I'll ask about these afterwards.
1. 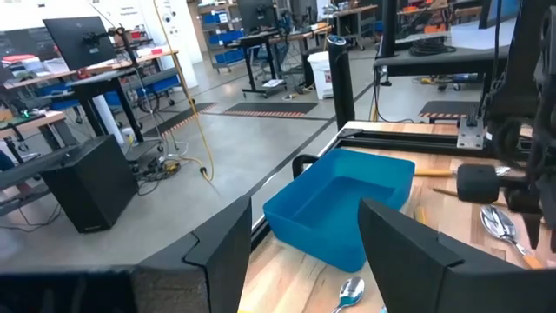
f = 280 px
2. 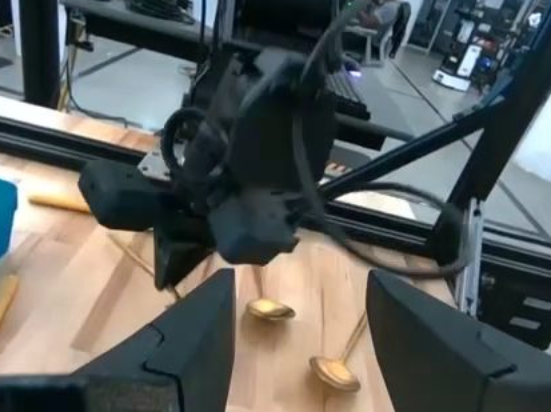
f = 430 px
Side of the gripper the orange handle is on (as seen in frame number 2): left
